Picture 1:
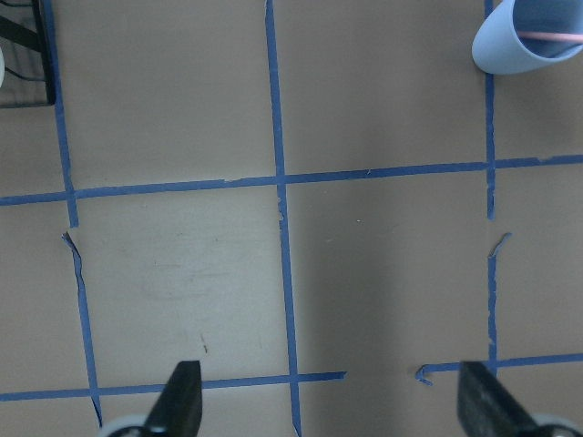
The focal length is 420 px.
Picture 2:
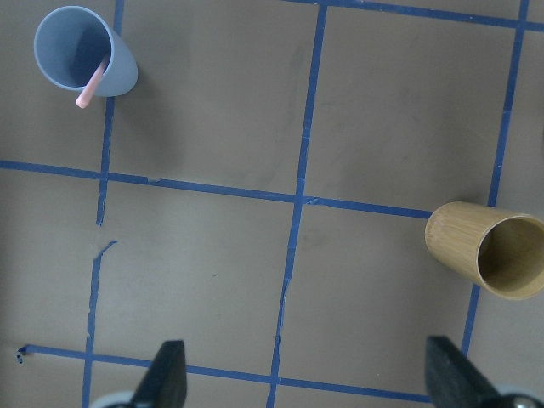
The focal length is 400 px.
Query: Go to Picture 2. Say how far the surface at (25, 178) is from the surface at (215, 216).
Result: about 24.6 centimeters
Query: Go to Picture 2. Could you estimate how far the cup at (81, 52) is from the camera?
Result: about 44.5 centimeters
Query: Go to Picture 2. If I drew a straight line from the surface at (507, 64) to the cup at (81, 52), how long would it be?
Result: about 49.7 centimeters
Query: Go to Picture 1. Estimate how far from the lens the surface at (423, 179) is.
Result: about 48.4 centimeters
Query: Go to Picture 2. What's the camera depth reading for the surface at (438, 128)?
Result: about 48.1 centimeters
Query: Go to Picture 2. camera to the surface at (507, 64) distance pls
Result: about 47.2 centimeters
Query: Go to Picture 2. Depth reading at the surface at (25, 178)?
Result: about 49.8 centimeters
